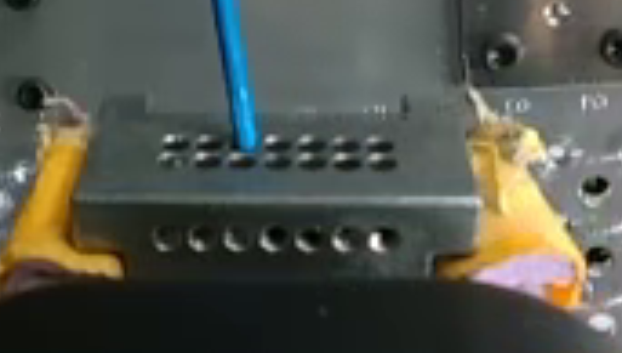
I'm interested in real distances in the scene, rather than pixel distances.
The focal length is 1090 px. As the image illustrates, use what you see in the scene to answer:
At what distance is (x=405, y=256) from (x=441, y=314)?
0.100 ft

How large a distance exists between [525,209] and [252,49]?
0.656 ft

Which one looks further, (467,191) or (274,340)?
(467,191)

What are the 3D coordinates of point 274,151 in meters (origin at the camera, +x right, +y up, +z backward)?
(-0.004, 0.003, -0.124)

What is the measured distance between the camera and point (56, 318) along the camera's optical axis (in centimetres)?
8.6

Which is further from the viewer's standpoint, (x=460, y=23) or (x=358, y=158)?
(x=460, y=23)

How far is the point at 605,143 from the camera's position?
11.92 inches

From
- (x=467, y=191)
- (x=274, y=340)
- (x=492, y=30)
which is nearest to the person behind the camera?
(x=274, y=340)

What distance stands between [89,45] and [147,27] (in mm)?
19

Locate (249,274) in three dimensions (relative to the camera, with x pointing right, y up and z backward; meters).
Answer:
(-0.007, -0.011, -0.119)

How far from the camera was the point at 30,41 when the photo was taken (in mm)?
327

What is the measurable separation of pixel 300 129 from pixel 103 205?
25 mm

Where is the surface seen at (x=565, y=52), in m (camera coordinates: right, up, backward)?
(0.068, 0.033, -0.294)

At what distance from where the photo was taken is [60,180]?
0.412 ft

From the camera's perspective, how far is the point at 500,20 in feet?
0.97

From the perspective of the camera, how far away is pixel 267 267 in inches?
4.66

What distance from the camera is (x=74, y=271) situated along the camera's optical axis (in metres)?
0.12

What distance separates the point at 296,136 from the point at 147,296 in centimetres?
4.2

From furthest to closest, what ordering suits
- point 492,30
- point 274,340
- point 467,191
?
point 492,30 → point 467,191 → point 274,340

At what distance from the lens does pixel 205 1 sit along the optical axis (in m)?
0.31

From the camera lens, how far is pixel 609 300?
1.027 feet

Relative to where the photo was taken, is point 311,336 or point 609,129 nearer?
point 311,336
